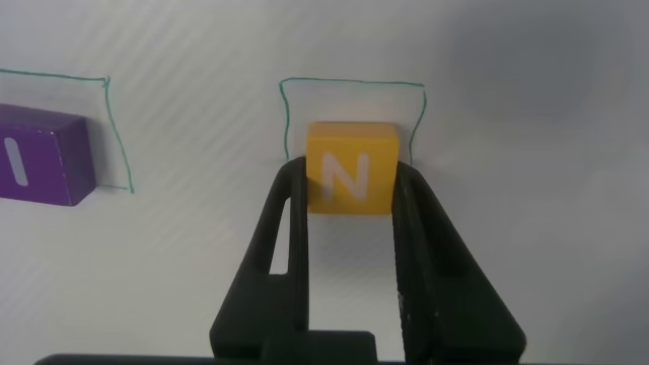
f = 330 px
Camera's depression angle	62°
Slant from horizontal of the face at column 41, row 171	3°
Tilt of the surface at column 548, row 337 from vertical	90°
